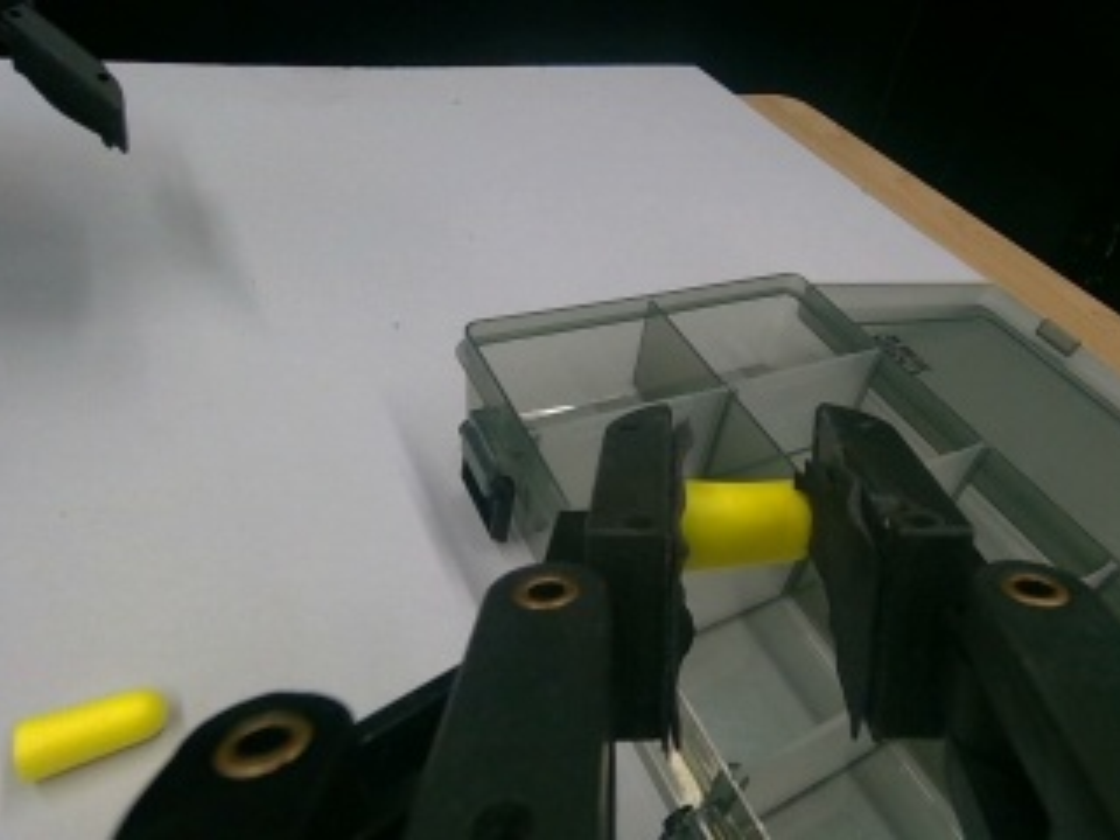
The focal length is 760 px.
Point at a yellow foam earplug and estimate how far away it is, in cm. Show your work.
Location: (68, 736)
Edge pixels: (81, 705), (98, 758)
Apparent size = √((98 − 81)² + (758 − 705)²) = 56 px
Real size ≈ 1.1 cm
Depth = focal length × real size / apparent size = 760 × 1.1 / 56 = 14.9 cm
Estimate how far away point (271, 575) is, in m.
0.199
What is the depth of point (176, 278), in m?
0.282
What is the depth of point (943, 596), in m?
0.073
